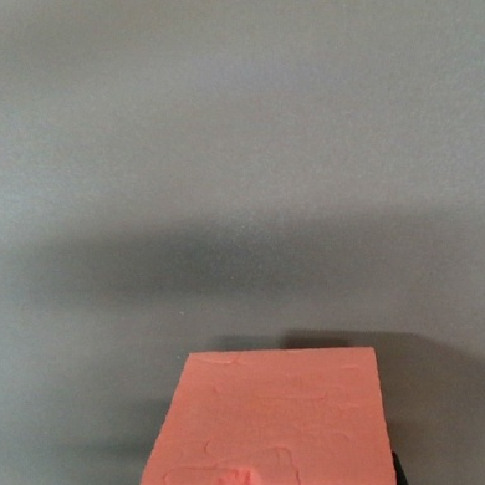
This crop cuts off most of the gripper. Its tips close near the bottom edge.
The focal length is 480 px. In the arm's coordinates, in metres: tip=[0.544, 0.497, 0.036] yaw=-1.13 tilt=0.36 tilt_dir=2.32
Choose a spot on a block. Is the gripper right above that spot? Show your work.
Block: at (274, 453)
Spot straight below the gripper: (282, 475)
Error right in the image ≈ 0.013 m
Error up in the image ≈ 0.030 m
Image right, in the arm's axes = (cos(yaw), sin(yaw)) = (cos(-1.13), sin(-1.13)) = (0.427, -0.904)
Image up, in the arm's axes = (-sin(yaw), cos(yaw)) = (0.904, 0.427)
Move = error right * image right + error up * image up = 0.013 * (0.427, -0.904) + 0.030 * (0.904, 0.427) = (0.033, 0.001) m
Goal = tip + move = (0.544, 0.497) + (0.033, 0.001) = (0.577, 0.498) m
Length of the move = sqrt(0.033^2 + 0.001^2) = 0.033 m
Lined up (within 0.02 m)? 0.033 >= 0.02, so no
